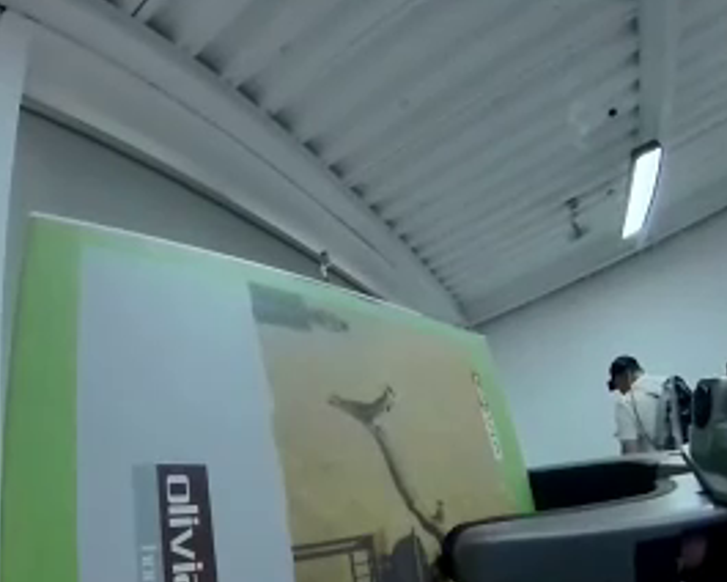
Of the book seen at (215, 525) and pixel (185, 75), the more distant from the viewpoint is pixel (185, 75).
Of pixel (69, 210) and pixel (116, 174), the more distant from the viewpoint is pixel (116, 174).
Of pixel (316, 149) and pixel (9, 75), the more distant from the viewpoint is pixel (316, 149).
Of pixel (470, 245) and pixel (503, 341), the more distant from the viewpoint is pixel (503, 341).
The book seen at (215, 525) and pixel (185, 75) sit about 5.3 ft from each other.
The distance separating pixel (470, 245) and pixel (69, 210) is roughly 10.0 ft.
